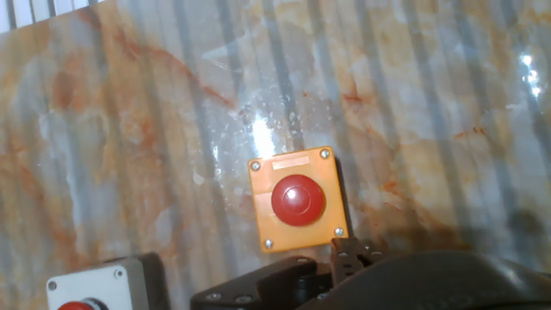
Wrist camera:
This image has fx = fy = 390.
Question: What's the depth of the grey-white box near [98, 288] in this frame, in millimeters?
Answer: 321

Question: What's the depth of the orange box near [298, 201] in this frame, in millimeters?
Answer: 297

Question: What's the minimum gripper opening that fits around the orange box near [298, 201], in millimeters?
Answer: 70

